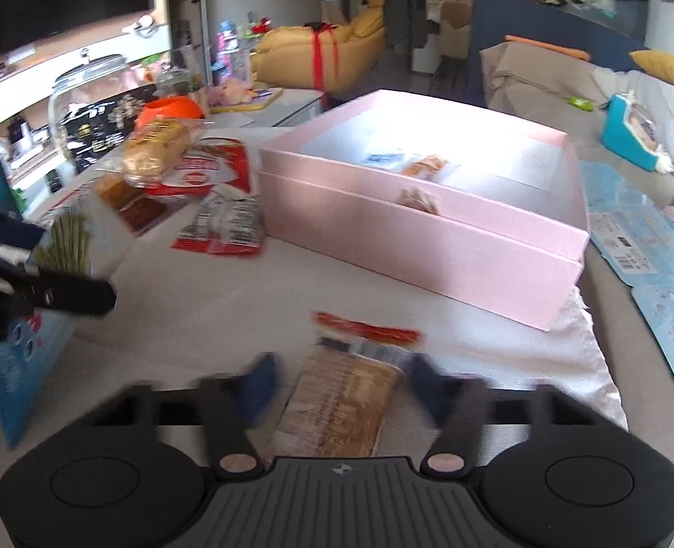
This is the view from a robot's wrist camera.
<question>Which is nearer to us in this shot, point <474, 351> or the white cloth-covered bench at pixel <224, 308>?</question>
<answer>point <474, 351></answer>
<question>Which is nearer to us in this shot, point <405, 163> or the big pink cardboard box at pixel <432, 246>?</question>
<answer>the big pink cardboard box at pixel <432, 246></answer>
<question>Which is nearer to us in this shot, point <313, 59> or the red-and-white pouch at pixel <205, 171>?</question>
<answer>the red-and-white pouch at pixel <205, 171></answer>
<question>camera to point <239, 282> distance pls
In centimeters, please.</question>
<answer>20.9 centimeters</answer>
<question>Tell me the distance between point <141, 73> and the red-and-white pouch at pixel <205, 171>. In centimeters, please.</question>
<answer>57.9 centimeters</answer>
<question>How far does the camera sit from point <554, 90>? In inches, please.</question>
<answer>45.2 inches</answer>
